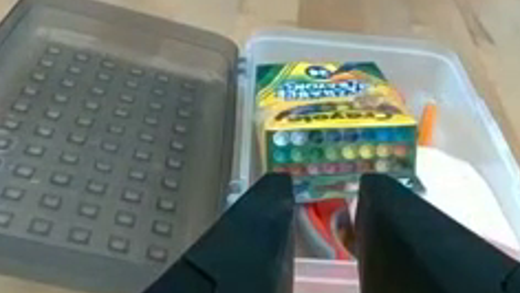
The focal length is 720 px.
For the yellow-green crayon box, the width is 2.7 inches.
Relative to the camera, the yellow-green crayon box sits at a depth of 13.1 inches.
